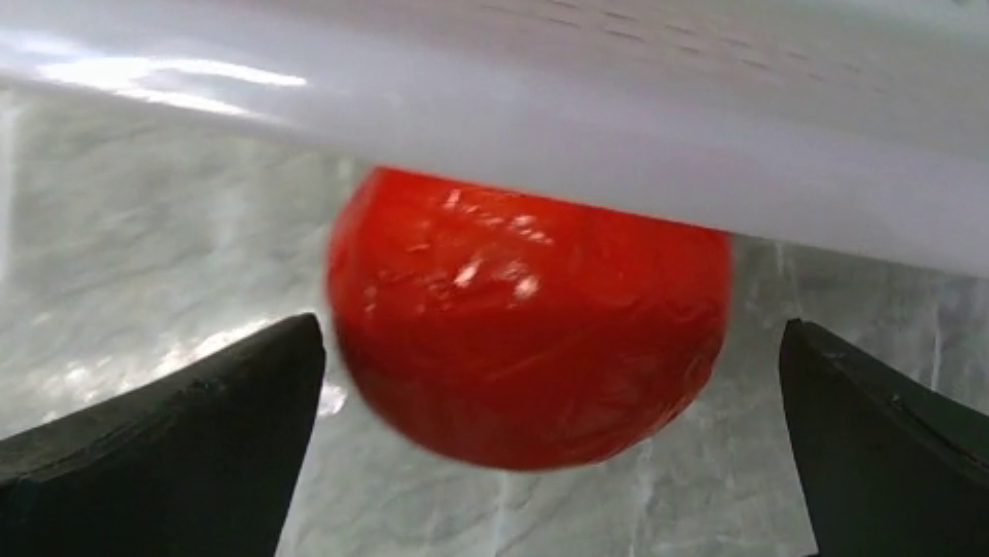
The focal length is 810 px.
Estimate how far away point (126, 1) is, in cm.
7.9
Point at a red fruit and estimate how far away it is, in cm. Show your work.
Pixel: (523, 329)
Opposite edges: (329, 296), (709, 369)
Apparent span = sqrt((709 - 329)^2 + (369 - 296)^2) = 387 px
Real span ≈ 6.4 cm
Distance = focal length * real span / apparent span = 810 * 6.4 / 387 = 13.4 cm
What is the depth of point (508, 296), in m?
0.122
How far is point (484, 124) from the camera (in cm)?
8.4
